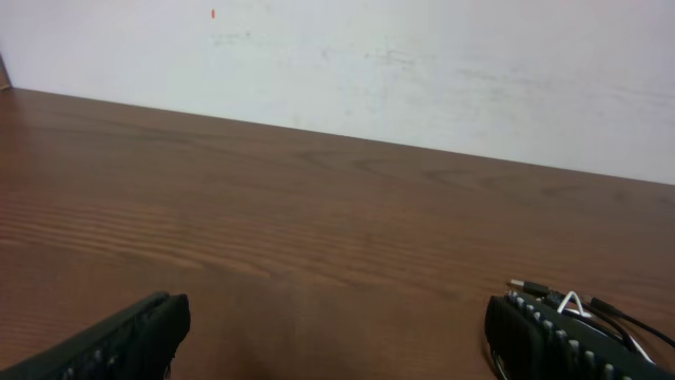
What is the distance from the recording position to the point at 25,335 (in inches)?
9.36

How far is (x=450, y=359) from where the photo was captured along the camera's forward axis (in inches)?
10.73

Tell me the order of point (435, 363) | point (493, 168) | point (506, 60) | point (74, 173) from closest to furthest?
point (435, 363), point (74, 173), point (506, 60), point (493, 168)

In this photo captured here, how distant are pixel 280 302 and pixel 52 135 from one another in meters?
0.42

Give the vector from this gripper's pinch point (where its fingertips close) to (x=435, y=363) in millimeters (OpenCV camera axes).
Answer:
(75, 102, 172)

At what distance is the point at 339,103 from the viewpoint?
58.2cm

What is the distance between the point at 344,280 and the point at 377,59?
0.37 metres

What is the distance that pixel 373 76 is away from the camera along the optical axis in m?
0.56

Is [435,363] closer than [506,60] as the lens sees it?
Yes

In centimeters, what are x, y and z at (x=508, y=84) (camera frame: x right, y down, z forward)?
(28.0, -17.5, 56.6)

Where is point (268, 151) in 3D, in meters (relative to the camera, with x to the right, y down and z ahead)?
(-0.110, -0.060, 0.522)

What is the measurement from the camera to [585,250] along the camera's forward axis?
42.8 cm

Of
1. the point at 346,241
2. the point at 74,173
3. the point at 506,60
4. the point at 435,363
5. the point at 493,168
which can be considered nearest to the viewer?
the point at 435,363

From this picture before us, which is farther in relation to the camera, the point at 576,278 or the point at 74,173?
the point at 74,173

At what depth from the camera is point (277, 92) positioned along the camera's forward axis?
22.50 inches

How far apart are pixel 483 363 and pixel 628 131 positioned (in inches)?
22.66

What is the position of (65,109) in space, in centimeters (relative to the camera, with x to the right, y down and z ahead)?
(-43.8, -13.0, 54.1)

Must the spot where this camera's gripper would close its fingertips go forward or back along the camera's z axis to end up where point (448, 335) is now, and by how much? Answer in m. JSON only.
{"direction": "forward", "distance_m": 0.196}

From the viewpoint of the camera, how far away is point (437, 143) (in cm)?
61.9

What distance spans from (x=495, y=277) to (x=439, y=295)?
0.254 feet

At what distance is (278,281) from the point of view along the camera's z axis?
0.31 metres

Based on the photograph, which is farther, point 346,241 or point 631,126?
point 631,126

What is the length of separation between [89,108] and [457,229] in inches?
23.71

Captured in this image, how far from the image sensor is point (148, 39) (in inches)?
20.89

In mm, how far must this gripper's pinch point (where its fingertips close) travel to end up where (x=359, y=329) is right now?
205

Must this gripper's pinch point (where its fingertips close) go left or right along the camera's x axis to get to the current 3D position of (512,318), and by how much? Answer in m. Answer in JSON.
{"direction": "right", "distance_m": 0.043}

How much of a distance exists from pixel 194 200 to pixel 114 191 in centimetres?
8.9
